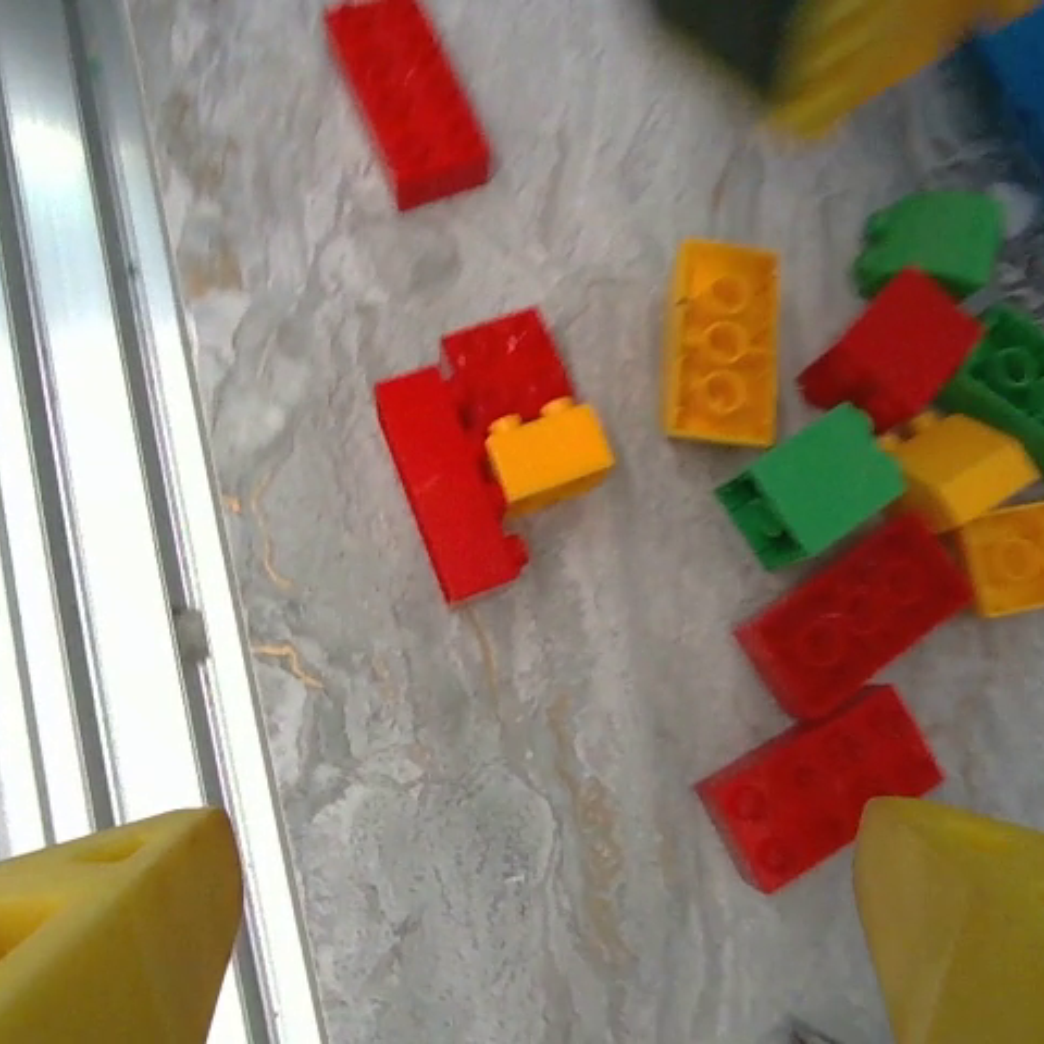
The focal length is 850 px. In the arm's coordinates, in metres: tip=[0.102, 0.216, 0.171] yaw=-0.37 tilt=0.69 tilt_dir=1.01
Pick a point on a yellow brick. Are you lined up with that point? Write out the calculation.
Yellow brick: pixel (723, 294)
Spot straight below the gripper: (466, 772)
Gap right in the image ≈ 0.078 m
Gap up in the image ≈ 0.143 m
Image right, in the arm's axes = (cos(yaw), sin(yaw)) = (cos(-0.37), sin(-0.37)) = (0.932, -0.362)
Image up, in the arm's axes = (-sin(yaw), cos(yaw)) = (0.362, 0.932)
Move = gap right × image right + gap up × image up = 0.078 × (0.932, -0.362) + 0.143 × (0.362, 0.932) = (0.124, 0.105) m
Goal = tip + move = (0.102, 0.216) + (0.124, 0.105) = (0.226, 0.321) m
Distance to move = √(0.124² + 0.105²) = 0.162 m
Lined up (within 0.02 m)? 0.162 ≥ 0.02, so no
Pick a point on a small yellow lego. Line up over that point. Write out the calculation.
Small yellow lego: pixel (553, 457)
Spot straight below the gripper: (466, 772)
Gap right in the image ≈ 0.021 m
Gap up in the image ≈ 0.084 m
Image right, in the arm's axes = (cos(yaw), sin(yaw)) = (cos(-0.37), sin(-0.37)) = (0.932, -0.362)
Image up, in the arm's axes = (-sin(yaw), cos(yaw)) = (0.362, 0.932)
Move = gap right × image right + gap up × image up = 0.021 × (0.932, -0.362) + 0.084 × (0.362, 0.932) = (0.050, 0.071) m
Goal = tip + move = (0.102, 0.216) + (0.050, 0.071) = (0.152, 0.287) m
Distance to move = √(0.050² + 0.071²) = 0.087 m
Lined up before the move (within 0.02 m)? 0.087 ≥ 0.02, so no
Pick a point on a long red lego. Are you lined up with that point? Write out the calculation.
Long red lego: pixel (429, 135)
Spot straight below the gripper: (466, 772)
Gap right in the image ≈ -0.014 m
Gap up in the image ≈ 0.190 m
Image right, in the arm's axes = (cos(yaw), sin(yaw)) = (cos(-0.37), sin(-0.37)) = (0.932, -0.362)
Image up, in the arm's axes = (-sin(yaw), cos(yaw)) = (0.362, 0.932)
Move = gap right × image right + gap up × image up = -0.014 × (0.932, -0.362) + 0.190 × (0.362, 0.932) = (0.056, 0.182) m
Goal = tip + move = (0.102, 0.216) + (0.056, 0.182) = (0.158, 0.398) m
Distance to move = √(0.056² + 0.182²) = 0.190 m
Lined up (within 0.02 m)? 0.190 ≥ 0.02, so no
